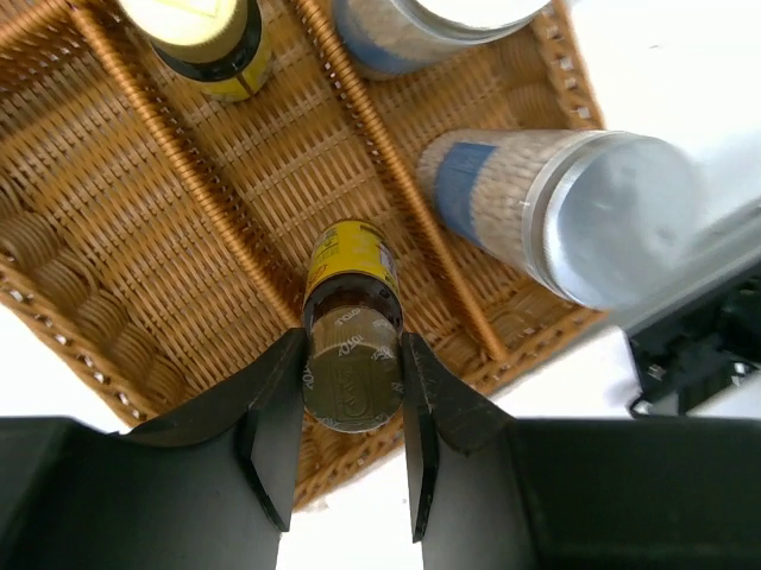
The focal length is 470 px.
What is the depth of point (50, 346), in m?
0.221
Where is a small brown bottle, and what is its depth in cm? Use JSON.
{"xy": [352, 308], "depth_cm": 14.6}
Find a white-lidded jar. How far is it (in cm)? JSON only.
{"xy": [590, 210], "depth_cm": 14.6}
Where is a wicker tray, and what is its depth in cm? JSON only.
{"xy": [164, 210], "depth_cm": 26.2}
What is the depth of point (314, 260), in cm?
21.2
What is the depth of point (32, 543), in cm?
3.7
